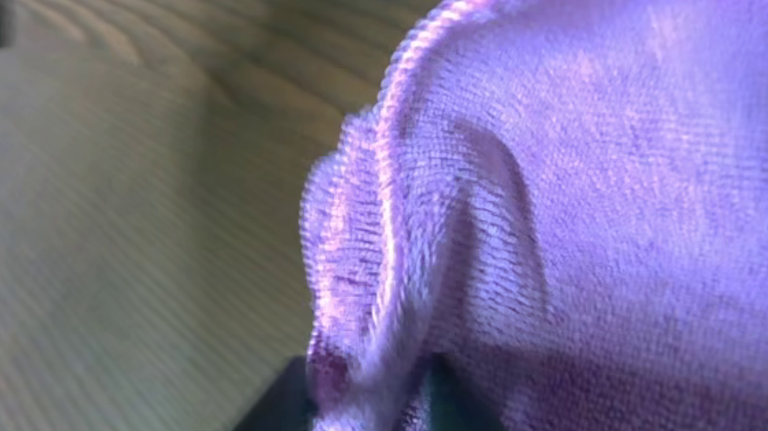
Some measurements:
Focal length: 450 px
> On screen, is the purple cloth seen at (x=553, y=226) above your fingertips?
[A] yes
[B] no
[A] yes
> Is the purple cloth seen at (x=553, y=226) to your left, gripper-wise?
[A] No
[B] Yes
[A] No
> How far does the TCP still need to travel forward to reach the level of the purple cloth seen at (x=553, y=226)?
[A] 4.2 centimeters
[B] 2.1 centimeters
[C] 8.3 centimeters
[A] 4.2 centimeters
